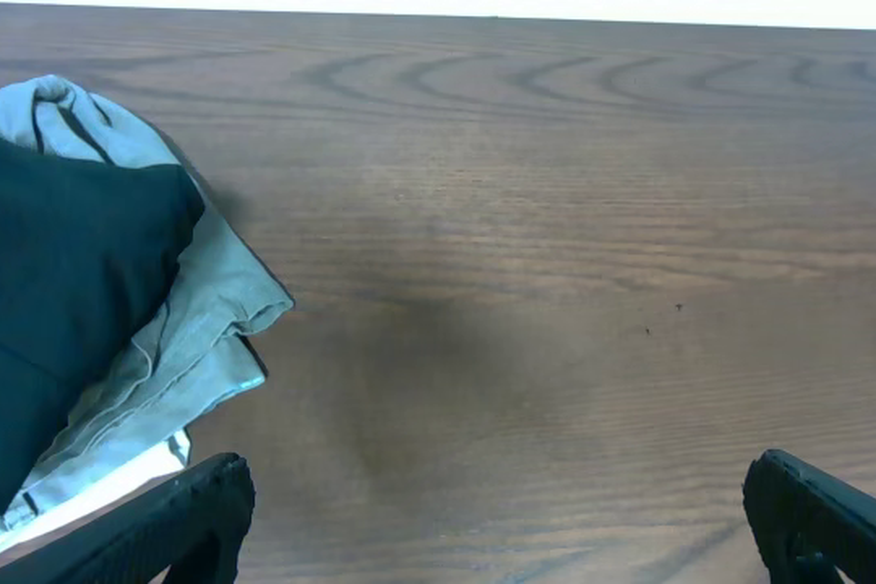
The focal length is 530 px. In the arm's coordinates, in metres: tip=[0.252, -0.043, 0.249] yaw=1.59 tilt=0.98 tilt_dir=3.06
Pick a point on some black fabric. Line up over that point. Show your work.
Black fabric: at (85, 221)
Where the gripper would land: (431, 558)
Offset right in the image ≈ -0.190 m
Offset up in the image ≈ 0.144 m
Image right, in the arm's axes = (cos(yaw), sin(yaw)) = (cos(1.59), sin(1.59)) = (-0.019, 1.000)
Image up, in the arm's axes = (-sin(yaw), cos(yaw)) = (-1.000, -0.019)
Move = offset right × image right + offset up × image up = -0.190 × (-0.019, 1.000) + 0.144 × (-1.000, -0.019) = (-0.140, -0.193) m
Target = tip + move = (0.252, -0.043) + (-0.140, -0.193) = (0.112, -0.236) m
Distance to move = √((-0.140)² + (-0.193)²) = 0.238 m
Lined up before the move (within 0.02 m)? 0.238 ≥ 0.02, so no
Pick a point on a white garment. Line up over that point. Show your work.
White garment: at (185, 365)
Where the gripper would land: (431, 558)
Offset right in the image ≈ -0.160 m
Offset up in the image ≈ 0.103 m
Image right, in the arm's axes = (cos(yaw), sin(yaw)) = (cos(1.59), sin(1.59)) = (-0.019, 1.000)
Image up, in the arm's axes = (-sin(yaw), cos(yaw)) = (-1.000, -0.019)
Move = offset right × image right + offset up × image up = -0.160 × (-0.019, 1.000) + 0.103 × (-1.000, -0.019) = (-0.100, -0.162) m
Target = tip + move = (0.252, -0.043) + (-0.100, -0.162) = (0.152, -0.205) m
Distance to move = √((-0.100)² + (-0.162)²) = 0.190 m
Lined up before the move (within 0.02 m)? 0.190 ≥ 0.02, so no
